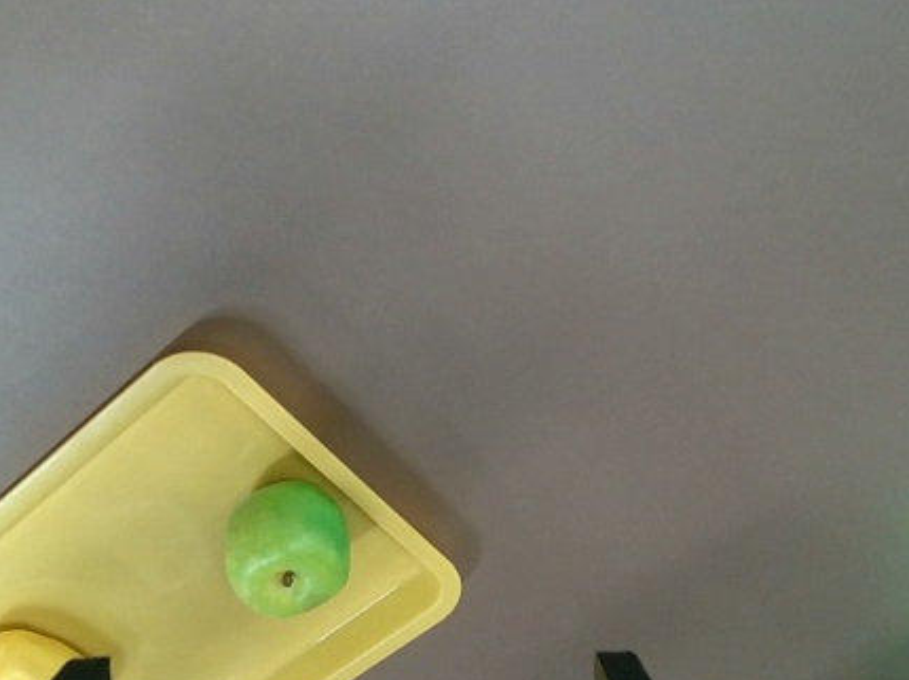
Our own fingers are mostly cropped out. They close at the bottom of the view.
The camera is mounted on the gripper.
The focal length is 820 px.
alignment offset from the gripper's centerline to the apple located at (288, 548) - 5.7 cm left, then 8.0 cm down
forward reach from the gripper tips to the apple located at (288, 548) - 31.0 cm
